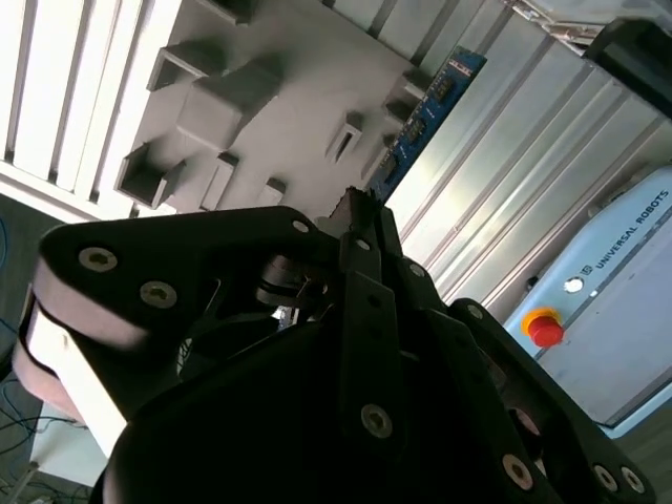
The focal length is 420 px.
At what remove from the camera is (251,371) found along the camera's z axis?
2.85 inches

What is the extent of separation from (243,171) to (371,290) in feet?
0.965

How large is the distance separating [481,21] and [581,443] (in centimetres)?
31.0

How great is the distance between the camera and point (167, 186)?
13.72 inches

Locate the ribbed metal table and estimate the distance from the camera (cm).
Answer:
[525,179], 36.8 cm

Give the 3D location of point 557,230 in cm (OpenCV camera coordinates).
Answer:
(21.1, -1.7, 39.2)

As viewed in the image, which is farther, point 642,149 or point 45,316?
point 642,149

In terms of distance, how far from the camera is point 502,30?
0.309 meters

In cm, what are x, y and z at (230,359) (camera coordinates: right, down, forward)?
(-1.9, 2.0, 7.4)

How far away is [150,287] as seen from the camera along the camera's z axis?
0.075 meters

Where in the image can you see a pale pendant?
[620, 316]

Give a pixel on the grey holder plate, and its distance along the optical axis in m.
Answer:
(285, 63), 0.322 m

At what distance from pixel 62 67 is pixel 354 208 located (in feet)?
1.066

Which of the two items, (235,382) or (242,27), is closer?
(235,382)

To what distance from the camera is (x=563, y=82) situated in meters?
0.325

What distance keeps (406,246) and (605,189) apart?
7.17 inches

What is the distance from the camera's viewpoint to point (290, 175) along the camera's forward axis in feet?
1.211

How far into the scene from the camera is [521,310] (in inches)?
15.56

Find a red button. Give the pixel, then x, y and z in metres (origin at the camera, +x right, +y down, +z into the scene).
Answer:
(545, 331), at (0.194, 0.076, 0.380)

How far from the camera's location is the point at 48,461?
1.838 metres

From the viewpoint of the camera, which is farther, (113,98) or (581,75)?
(113,98)
